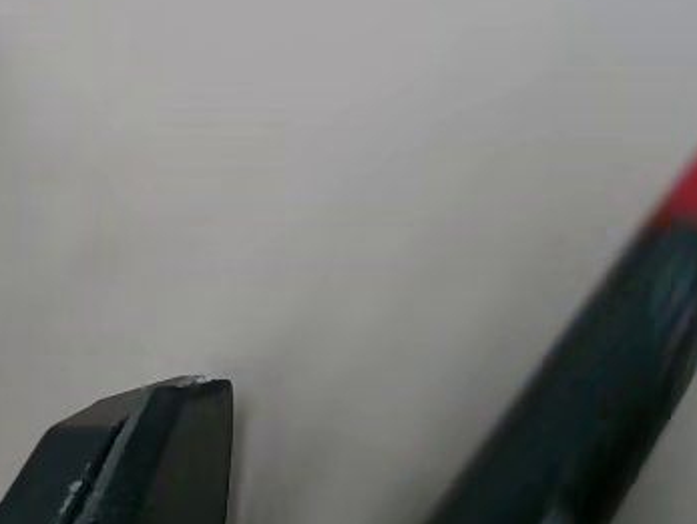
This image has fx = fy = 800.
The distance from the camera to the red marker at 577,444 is 0.09 meters.
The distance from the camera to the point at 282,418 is 0.10 meters.
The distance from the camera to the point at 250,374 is 0.11 meters.
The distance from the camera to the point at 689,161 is 0.12 meters.
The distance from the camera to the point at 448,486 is 0.10 meters.
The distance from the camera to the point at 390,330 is 0.11 meters.
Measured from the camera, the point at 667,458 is 0.10 meters away.
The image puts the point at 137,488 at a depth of 0.07 meters.
